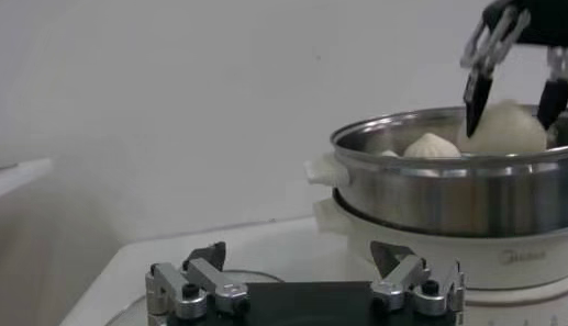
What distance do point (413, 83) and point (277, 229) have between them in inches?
15.70

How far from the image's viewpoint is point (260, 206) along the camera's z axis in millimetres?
763

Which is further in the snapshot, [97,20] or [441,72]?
[441,72]

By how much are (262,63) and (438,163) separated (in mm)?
459

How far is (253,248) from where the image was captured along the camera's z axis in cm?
66.3

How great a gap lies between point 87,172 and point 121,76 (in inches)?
8.09

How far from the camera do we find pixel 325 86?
0.713 m

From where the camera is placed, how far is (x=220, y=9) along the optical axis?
0.660 meters

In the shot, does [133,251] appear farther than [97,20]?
Yes

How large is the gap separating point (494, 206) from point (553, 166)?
0.056m

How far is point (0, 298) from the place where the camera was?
2.483ft

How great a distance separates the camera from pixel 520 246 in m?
0.312

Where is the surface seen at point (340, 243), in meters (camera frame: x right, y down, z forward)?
(0.099, 0.142, 0.644)

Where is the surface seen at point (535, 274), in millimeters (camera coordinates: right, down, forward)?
(224, 100, 323)

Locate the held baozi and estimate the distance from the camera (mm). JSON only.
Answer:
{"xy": [502, 128], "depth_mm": 345}

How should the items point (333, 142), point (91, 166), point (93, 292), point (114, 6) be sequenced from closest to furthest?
point (333, 142) → point (93, 292) → point (114, 6) → point (91, 166)

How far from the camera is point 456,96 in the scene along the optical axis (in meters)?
0.743

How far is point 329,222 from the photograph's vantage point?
0.417 metres
